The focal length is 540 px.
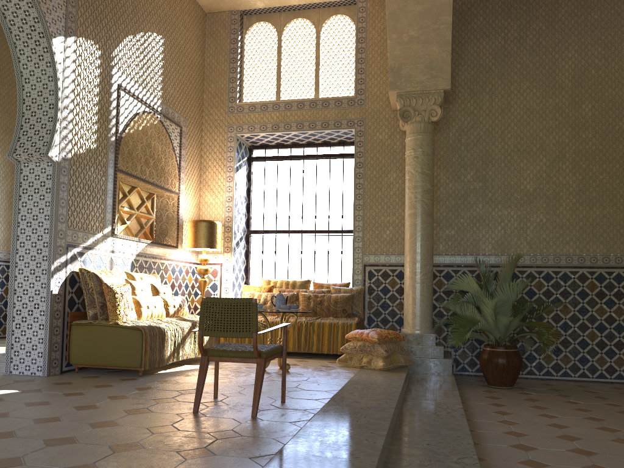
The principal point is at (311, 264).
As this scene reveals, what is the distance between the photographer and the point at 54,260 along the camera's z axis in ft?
25.8

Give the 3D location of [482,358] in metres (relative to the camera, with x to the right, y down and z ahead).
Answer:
(3.11, 1.71, 9.83)

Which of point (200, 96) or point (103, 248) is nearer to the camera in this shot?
point (103, 248)

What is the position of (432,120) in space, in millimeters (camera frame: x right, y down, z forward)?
(2413, -2883, 10818)

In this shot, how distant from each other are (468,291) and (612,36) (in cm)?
610

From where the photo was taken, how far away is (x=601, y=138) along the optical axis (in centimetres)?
1094

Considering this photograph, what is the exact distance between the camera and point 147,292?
9.32 metres

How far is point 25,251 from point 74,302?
1026 millimetres

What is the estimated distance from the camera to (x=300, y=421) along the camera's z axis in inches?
209

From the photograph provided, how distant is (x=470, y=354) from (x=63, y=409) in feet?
26.8

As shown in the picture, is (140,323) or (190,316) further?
(190,316)

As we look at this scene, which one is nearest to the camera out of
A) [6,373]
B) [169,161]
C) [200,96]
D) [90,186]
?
[6,373]

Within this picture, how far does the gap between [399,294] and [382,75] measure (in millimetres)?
4883

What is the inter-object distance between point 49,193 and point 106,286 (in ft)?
5.14

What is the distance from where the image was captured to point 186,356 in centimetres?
910

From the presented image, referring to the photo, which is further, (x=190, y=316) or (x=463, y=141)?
(x=463, y=141)

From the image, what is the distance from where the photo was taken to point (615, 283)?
35.2ft

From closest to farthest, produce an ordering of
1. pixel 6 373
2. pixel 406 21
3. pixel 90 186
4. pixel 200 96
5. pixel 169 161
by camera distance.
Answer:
pixel 6 373
pixel 90 186
pixel 406 21
pixel 169 161
pixel 200 96

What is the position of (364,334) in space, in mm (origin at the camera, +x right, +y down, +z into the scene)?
(913, 1228, 9455)

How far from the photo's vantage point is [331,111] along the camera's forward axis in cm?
1220

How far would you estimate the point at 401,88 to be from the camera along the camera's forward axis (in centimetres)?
1076

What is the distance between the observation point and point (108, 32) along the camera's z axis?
359 inches

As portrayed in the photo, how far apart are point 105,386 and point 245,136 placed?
7439 mm
